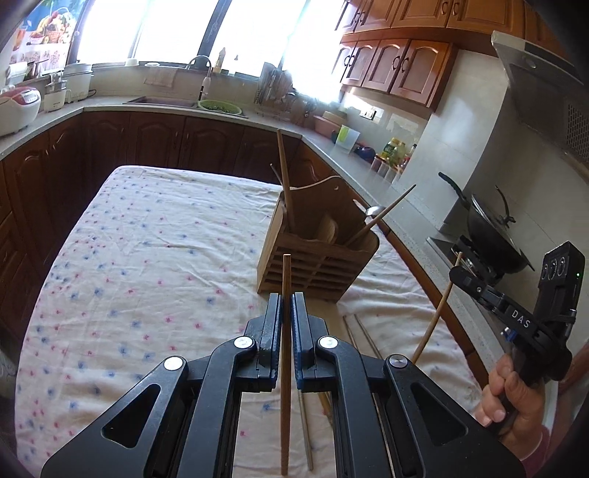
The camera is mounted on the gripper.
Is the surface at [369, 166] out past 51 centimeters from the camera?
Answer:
Yes.
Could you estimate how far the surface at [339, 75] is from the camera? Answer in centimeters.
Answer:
138.9
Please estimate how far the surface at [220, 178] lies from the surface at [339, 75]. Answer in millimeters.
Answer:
1519
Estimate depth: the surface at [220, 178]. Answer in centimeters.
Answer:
57.6
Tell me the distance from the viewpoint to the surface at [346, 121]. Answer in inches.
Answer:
70.1
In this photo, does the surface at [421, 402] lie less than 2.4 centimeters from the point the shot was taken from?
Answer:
No.
